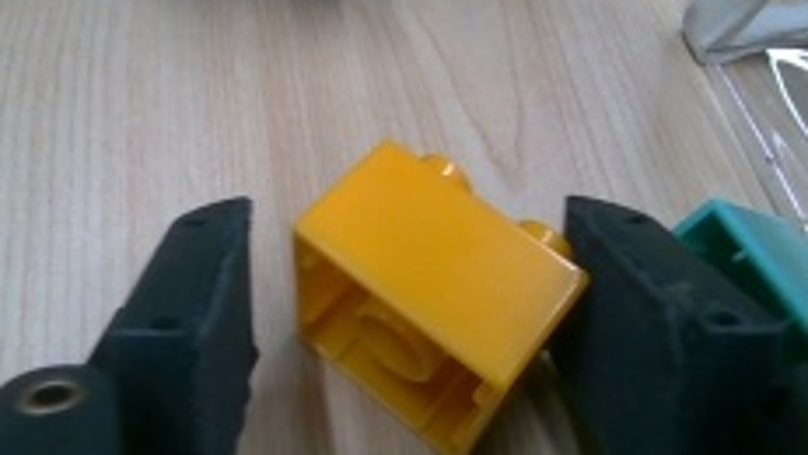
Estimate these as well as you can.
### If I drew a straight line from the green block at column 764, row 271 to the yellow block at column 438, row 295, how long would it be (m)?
0.044 m

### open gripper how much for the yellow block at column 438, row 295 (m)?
0.029 m

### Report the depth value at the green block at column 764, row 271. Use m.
0.094 m

